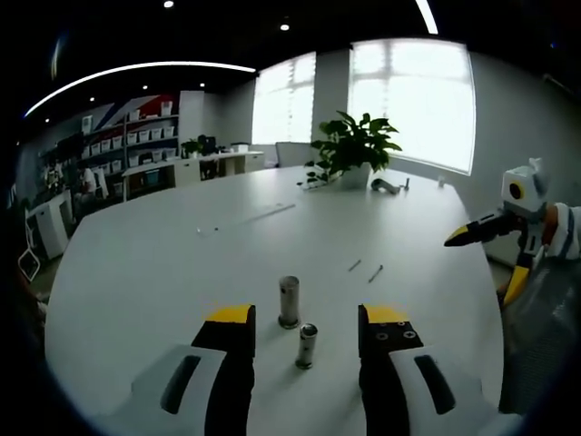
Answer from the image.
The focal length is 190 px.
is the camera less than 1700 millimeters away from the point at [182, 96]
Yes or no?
No.

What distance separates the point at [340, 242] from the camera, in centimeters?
Approximately 38 centimeters.

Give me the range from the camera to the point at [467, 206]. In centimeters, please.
The camera is 166 centimeters from the point at [467, 206].

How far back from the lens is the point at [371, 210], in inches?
I'd say 23 inches.

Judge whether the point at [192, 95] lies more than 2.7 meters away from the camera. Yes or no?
Yes.

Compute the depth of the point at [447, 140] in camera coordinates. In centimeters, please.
About 167 centimeters from the camera.

